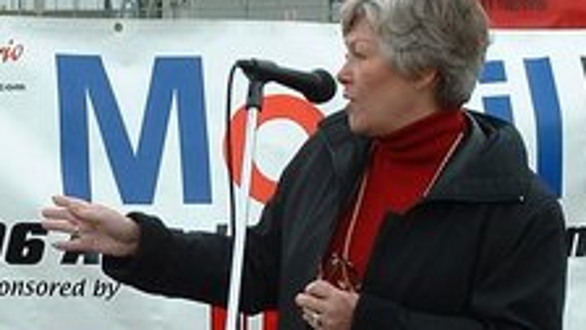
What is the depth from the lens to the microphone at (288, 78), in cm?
424.6
